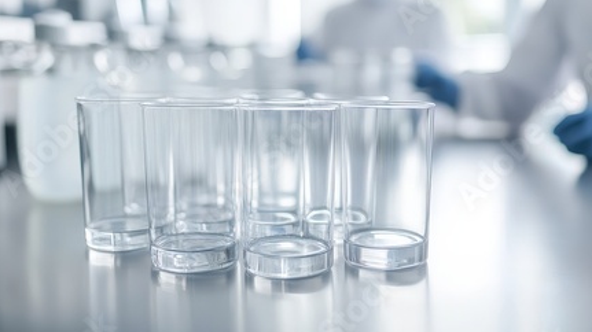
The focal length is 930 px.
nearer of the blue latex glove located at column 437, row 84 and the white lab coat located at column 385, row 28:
the blue latex glove
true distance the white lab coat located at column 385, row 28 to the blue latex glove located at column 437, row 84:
0.79 m
